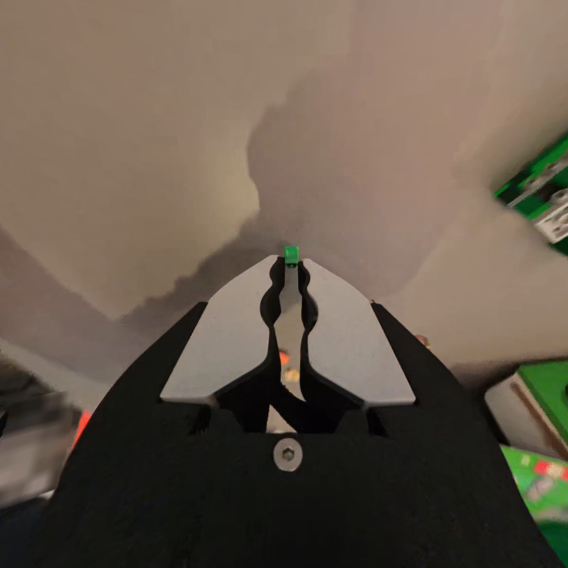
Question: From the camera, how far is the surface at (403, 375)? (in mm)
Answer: 69 millimetres

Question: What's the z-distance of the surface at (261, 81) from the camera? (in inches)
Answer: 4.1 inches

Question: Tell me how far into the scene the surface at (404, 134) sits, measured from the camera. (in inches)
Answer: 4.4 inches

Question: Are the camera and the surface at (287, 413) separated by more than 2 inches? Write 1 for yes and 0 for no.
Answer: 1

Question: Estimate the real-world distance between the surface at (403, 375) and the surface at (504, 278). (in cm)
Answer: 14.6 centimetres

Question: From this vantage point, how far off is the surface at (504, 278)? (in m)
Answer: 0.160 metres

